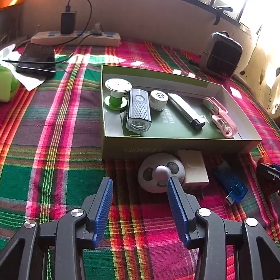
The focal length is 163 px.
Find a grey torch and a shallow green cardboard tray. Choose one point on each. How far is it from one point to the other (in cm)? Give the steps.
Grey torch: at (137, 113), depth ≈ 18.5 cm
Shallow green cardboard tray: at (179, 144), depth ≈ 16.5 cm
Difference across the image ≈ 5.6 cm
Depth difference = 18.5 - 16.5 = 2.0 cm
Distance = sqrt(difference across the image^2 + depth difference^2) = sqrt(5.6^2 + 2.0^2) = 5.9 cm
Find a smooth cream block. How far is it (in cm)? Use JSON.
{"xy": [193, 169], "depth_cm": 16.0}
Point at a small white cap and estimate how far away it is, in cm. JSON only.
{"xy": [158, 99], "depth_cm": 22.4}
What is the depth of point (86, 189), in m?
0.140
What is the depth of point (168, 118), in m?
0.232
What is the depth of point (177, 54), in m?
0.481
